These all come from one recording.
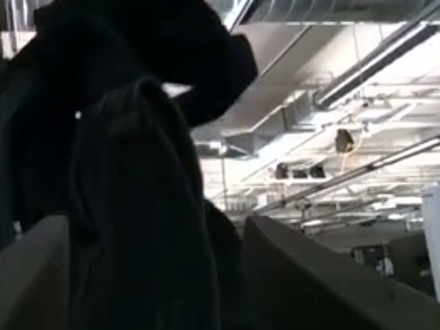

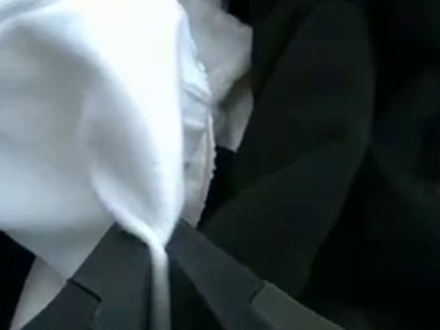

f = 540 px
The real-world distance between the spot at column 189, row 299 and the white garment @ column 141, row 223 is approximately 1.8 cm.
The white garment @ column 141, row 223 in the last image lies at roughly 9.2 cm from the camera.
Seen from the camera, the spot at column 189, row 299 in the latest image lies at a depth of 7.9 cm.
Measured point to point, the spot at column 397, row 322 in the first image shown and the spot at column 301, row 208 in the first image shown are 576.6 cm apart.
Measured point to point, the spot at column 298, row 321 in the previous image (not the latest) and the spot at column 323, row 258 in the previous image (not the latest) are 1.0 cm apart.
